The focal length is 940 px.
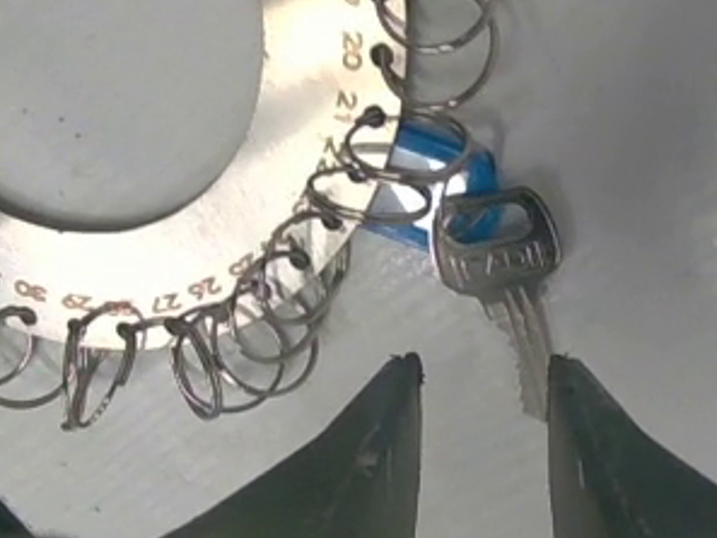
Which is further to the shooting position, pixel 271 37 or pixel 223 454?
pixel 223 454

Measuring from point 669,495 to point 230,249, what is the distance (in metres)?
0.125

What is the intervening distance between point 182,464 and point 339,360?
5.0 centimetres

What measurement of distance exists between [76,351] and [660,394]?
128 mm

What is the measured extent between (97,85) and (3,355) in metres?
0.072

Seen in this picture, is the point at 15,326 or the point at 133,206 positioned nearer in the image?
the point at 133,206

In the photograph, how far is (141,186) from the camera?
0.199 m

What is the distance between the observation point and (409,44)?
6.54 inches

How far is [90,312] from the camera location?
0.214 meters

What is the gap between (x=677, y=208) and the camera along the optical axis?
16.7 centimetres

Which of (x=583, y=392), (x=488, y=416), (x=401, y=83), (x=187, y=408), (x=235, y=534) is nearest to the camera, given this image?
(x=235, y=534)

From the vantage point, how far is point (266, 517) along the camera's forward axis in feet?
0.286

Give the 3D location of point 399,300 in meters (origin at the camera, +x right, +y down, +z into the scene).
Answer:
(0.009, 0.006, 0.191)

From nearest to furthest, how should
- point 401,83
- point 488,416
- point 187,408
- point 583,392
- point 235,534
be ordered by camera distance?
point 235,534 < point 583,392 < point 401,83 < point 488,416 < point 187,408

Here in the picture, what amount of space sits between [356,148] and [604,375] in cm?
6.6

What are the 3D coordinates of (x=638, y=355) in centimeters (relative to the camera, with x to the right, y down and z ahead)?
(5.5, 1.7, 18.1)

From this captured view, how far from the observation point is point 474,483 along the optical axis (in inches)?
8.01

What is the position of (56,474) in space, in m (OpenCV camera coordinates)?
(-0.071, 0.049, 0.237)

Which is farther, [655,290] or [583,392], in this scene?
[655,290]

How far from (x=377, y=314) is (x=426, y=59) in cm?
5.3

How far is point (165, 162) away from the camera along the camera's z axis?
0.195m

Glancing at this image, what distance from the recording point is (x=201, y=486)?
0.739 feet

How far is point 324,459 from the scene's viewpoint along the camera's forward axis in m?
0.103
